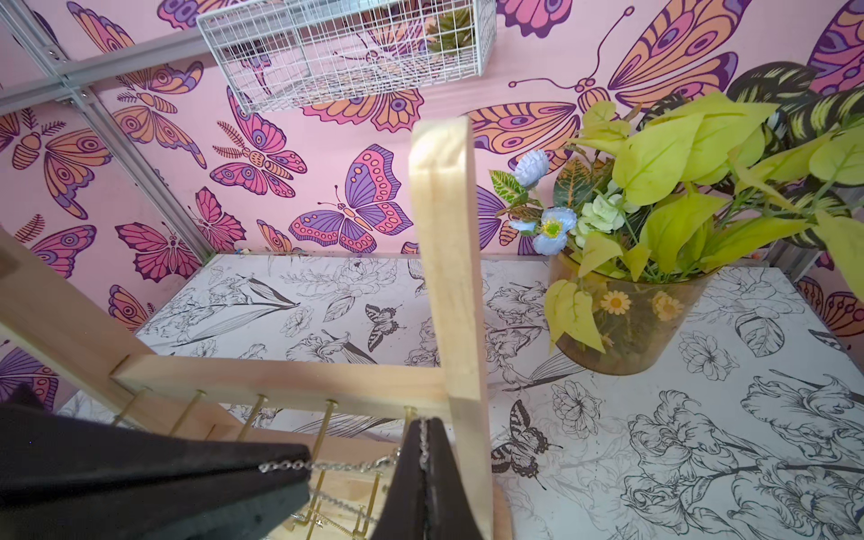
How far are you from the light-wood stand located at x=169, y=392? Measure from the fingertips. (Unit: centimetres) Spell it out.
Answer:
seventeen centimetres
